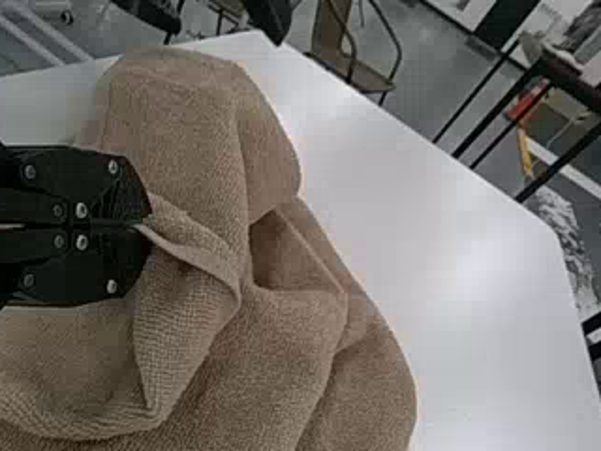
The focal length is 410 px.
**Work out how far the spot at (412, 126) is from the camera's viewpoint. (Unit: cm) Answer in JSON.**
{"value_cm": 324.4}

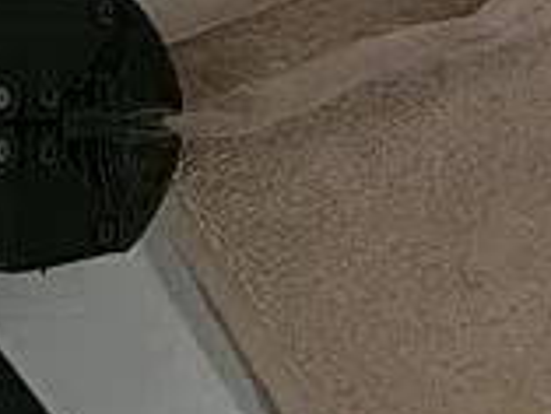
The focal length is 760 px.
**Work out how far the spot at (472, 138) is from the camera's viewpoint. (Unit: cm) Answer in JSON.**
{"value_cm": 24.6}

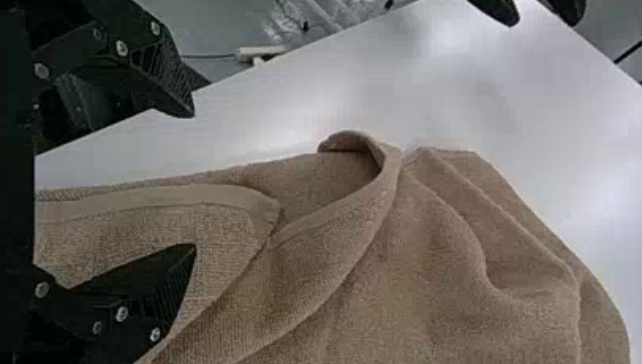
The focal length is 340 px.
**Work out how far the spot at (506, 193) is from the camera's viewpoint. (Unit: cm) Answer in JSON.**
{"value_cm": 33.8}

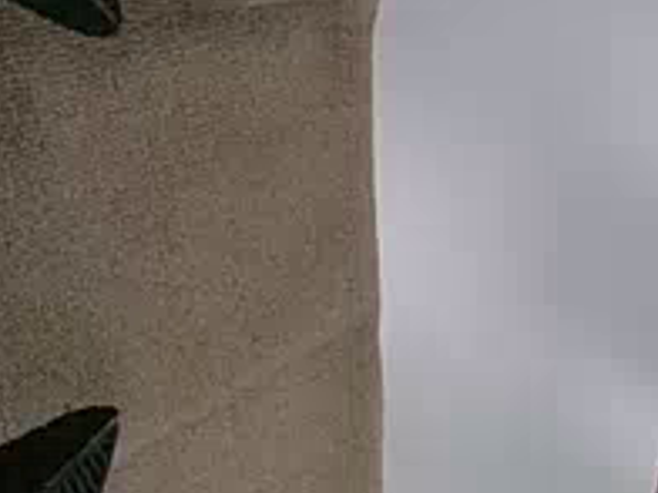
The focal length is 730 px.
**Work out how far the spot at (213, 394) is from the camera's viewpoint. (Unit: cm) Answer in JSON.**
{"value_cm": 29.9}

